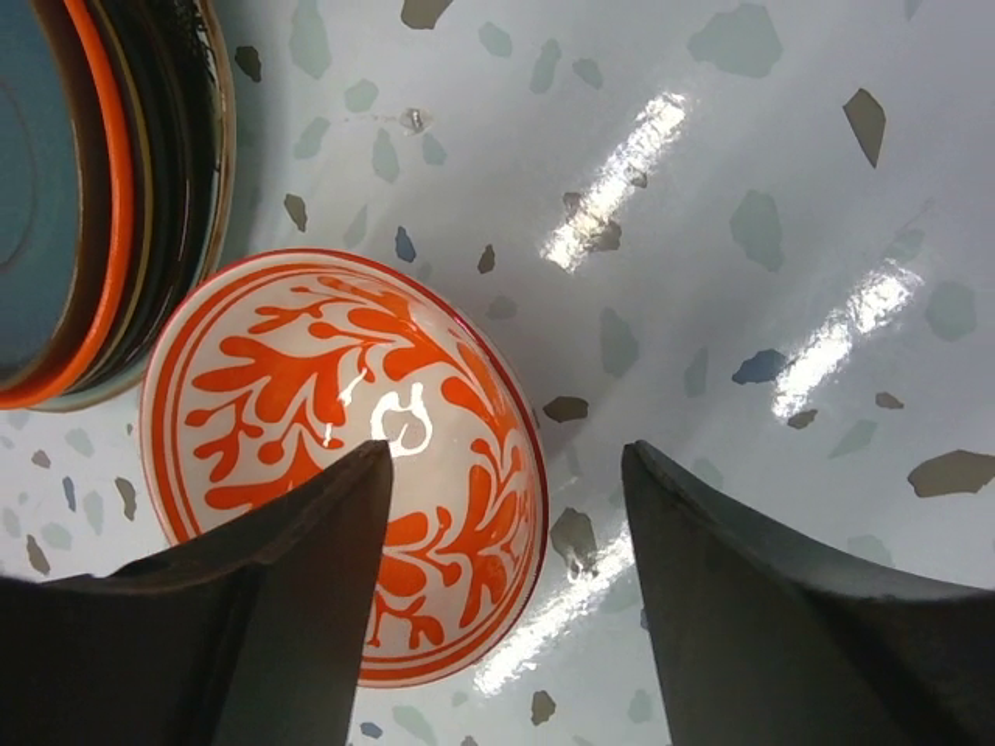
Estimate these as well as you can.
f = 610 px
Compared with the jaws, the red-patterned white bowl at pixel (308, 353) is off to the left.
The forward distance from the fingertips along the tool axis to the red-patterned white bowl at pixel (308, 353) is 1.7 inches.
